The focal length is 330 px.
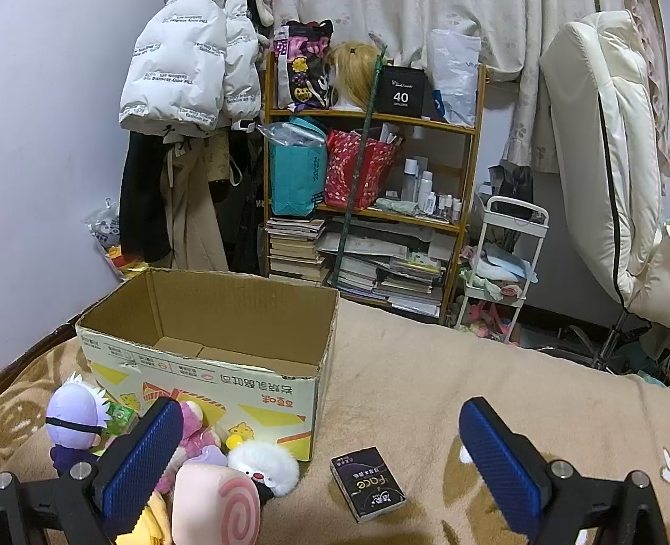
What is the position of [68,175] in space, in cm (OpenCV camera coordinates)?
(-92.6, -37.3, 83.7)

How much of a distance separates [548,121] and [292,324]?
3.695 ft

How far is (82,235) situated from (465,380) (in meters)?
1.274

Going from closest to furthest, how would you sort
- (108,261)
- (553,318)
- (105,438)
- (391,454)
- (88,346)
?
(105,438)
(88,346)
(391,454)
(108,261)
(553,318)

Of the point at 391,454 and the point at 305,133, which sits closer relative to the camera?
the point at 391,454

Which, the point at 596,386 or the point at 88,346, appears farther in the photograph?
the point at 596,386

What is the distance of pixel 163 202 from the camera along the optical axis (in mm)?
982

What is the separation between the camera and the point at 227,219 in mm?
1183

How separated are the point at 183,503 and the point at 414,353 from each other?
349 millimetres

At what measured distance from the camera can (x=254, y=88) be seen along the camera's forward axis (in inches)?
34.77

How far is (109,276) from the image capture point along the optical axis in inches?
44.11

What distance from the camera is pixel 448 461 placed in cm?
27.4

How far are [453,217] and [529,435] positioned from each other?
33.09 inches

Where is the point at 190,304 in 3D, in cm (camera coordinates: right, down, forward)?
(-17.7, 3.7, 37.3)

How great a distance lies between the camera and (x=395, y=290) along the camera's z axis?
1.163m

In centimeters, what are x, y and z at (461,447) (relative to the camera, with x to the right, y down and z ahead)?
(13.5, 17.9, 28.9)

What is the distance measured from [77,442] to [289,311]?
26.2cm

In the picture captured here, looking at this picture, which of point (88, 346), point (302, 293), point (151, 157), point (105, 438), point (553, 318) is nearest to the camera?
point (105, 438)

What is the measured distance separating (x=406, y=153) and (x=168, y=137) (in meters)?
0.845

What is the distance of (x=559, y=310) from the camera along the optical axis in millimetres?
1225

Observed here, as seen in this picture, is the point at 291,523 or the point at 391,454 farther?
the point at 391,454

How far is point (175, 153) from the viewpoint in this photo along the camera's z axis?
92.7 cm

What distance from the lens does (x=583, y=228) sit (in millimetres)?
733
